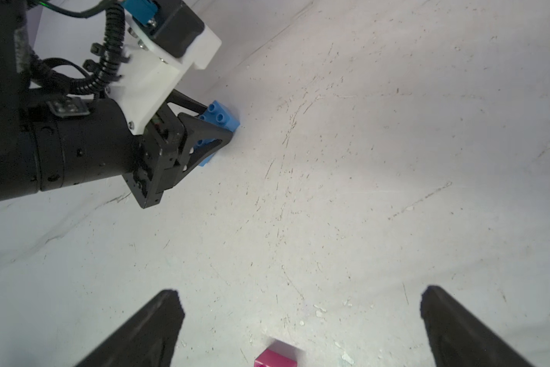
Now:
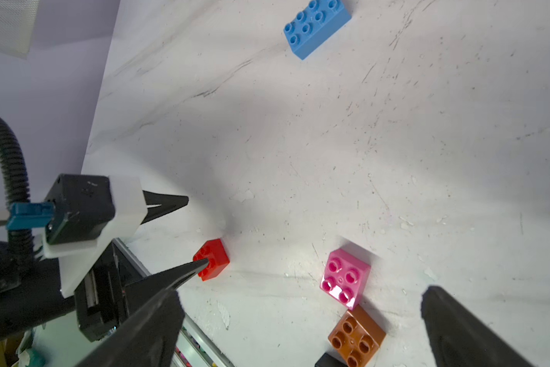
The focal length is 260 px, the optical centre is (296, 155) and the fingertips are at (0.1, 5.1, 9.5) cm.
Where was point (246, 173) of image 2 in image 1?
[167, 281]
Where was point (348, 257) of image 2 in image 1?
[274, 359]
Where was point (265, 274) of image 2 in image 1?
out of view
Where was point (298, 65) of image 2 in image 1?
[207, 165]
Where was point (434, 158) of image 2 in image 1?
[332, 244]
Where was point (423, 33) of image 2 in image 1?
[306, 133]
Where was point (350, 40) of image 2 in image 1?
[250, 140]
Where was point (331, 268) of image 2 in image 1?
out of view
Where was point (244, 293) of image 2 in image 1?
out of view
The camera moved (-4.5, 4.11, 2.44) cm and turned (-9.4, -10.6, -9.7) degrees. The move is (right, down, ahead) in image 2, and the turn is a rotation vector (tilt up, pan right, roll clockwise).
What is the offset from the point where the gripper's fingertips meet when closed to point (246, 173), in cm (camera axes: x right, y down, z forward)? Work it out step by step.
Match in image 1: (167, 281)
Lens distortion: small, but non-square pixels can throw off triangulation
Depth ≈ 31.6 cm
Right of the camera ≈ -6.2 cm
Down from the camera ≈ 2.1 cm
Offset = (right, down, depth) − fingertips = (-6.2, 2.1, 31.6) − (0.1, 5.1, 9.5) = (-6.3, -3.0, 22.1) cm
Between the fingers? no
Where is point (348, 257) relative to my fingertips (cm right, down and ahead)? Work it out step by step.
Match in image 1: (274, 359)
Lens distortion: small
Without the rotation = (274, 359) rotated by (9.4, 10.6, 9.7) degrees = (295, 294)
Shift in x = 295 − 348 = -53 px
Pixels from centre = 295 − 296 = -1 px
Depth = (focal length × move right − pixels from centre × move ahead) ÷ shift = (260 × (-4.5) − (-1) × 2.44) ÷ (-53) = (-1170 − (-2.44)) ÷ (-53) = -1167.56 ÷ (-53) = 22.0 cm
Right of the camera ≈ 4.4 cm
Down from the camera ≈ 8.1 cm
Offset = (right, down, depth) − fingertips = (4.4, 8.1, 22.0) − (0.1, 5.1, 9.5) = (4.3, 3.0, 12.5) cm
Between the fingers? no
